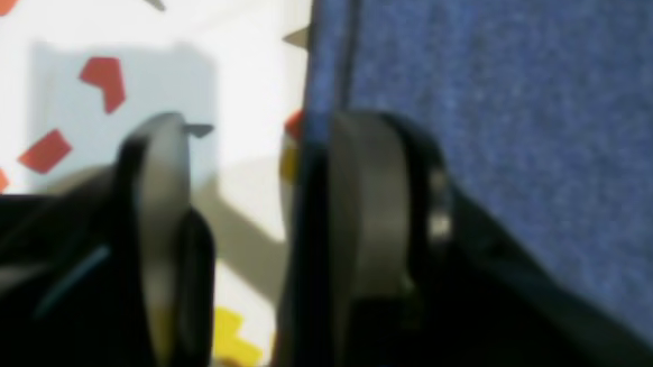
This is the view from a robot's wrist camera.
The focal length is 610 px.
(1) What's the camera's distance to point (431, 124)? Roughly is fine. Say it as you would aloud.
Solution: Twelve centimetres.
(2) Which object has the greater depth, point (163, 276) or point (632, 192)?
Solution: Point (632, 192).
(3) Estimate the camera's range to point (623, 39). Roughly is fine. Say it as you would aloud.
Solution: Thirteen centimetres.
(4) How far off is point (623, 193) from whoever took this picture? Roughly is fine. Say it as you would aloud.
Solution: Twelve centimetres.
(5) Tell me the distance from the viewpoint to point (310, 11). Roughly is fine. Say it as you would aloud.
Solution: Thirteen centimetres.
(6) What depth would a depth sensor at the camera report for point (89, 15)? Roughly is fine. Say it as you would aloud.
Solution: Thirteen centimetres.
(7) Q: distance between point (163, 276) and point (623, 39)? Roughly is fine. Say it as you would aloud.
Solution: Ten centimetres.
